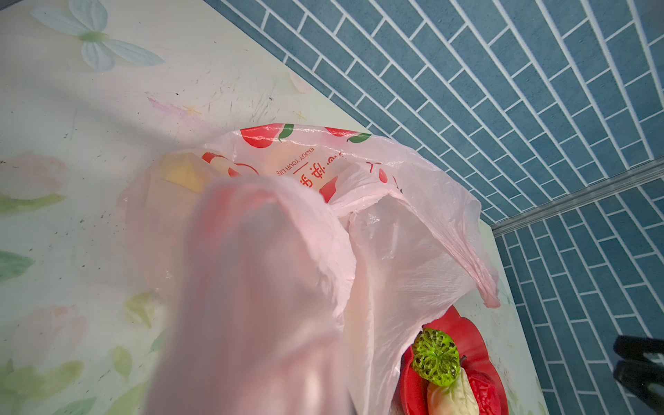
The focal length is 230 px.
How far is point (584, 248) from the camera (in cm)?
69.0
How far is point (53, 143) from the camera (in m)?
0.224
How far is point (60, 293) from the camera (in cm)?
18.9
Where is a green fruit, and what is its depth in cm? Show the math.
Location: (436, 365)
Endpoints: (425, 379), (448, 335)
Size in pixels = √((448 − 425)² + (379 − 335)²) = 50 px
Real size ≈ 6.3 cm
Depth = focal length × real size ÷ size in pixels = 230 × 6.3 ÷ 50 = 29.0 cm
